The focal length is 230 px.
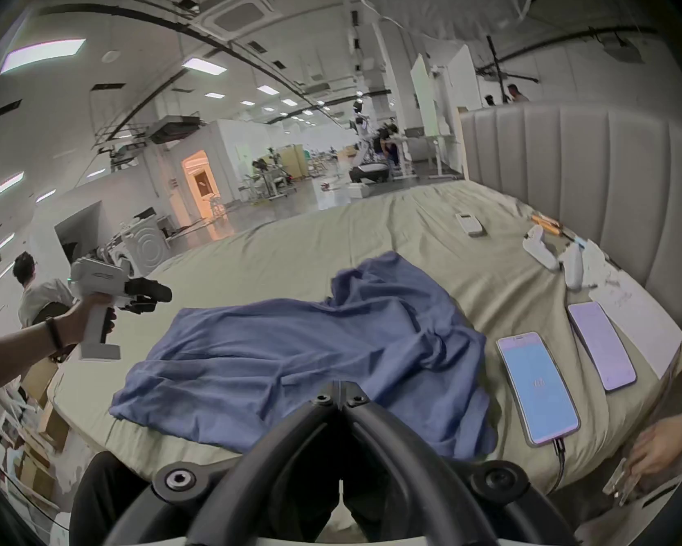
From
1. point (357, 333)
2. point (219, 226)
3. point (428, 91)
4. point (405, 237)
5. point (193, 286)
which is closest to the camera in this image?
point (357, 333)

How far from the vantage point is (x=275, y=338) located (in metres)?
0.370

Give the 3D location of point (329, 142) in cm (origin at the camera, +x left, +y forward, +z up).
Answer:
(38.0, 695.9, 431.6)

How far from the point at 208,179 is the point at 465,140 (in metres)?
7.771

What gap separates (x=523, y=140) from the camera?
495 millimetres

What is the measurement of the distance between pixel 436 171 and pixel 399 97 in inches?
95.95

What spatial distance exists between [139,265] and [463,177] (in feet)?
14.912

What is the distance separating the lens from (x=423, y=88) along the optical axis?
3042mm

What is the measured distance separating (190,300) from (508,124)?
116.6cm

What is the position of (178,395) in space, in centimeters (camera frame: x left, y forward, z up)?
(27.3, 29.1, -20.2)

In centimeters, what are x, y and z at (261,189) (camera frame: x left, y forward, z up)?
(232.9, 629.6, 244.9)

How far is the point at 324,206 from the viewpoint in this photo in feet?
11.188

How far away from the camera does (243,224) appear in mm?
4110

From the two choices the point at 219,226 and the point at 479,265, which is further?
the point at 219,226

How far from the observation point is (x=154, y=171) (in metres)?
5.616

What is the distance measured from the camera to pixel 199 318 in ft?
1.586

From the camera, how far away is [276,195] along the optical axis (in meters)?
5.823

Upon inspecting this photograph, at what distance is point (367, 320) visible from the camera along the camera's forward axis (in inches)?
14.11

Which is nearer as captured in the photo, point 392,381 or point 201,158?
point 392,381

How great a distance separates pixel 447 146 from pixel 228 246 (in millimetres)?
4039

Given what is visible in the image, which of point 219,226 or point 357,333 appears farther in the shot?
point 219,226

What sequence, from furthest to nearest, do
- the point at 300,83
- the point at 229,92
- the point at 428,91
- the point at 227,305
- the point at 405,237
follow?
the point at 300,83, the point at 229,92, the point at 428,91, the point at 405,237, the point at 227,305

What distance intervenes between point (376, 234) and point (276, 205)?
452.8 cm
